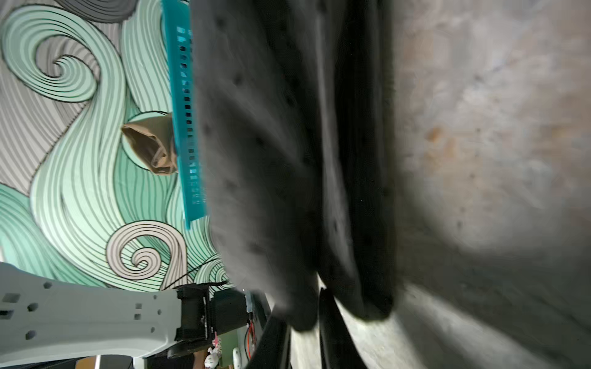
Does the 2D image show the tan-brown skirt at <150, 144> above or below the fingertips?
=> The tan-brown skirt at <150, 144> appears above the fingertips in the 2D image.
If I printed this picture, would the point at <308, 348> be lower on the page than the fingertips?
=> Yes.
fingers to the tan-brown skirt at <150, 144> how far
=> 36 cm from the fingertips.
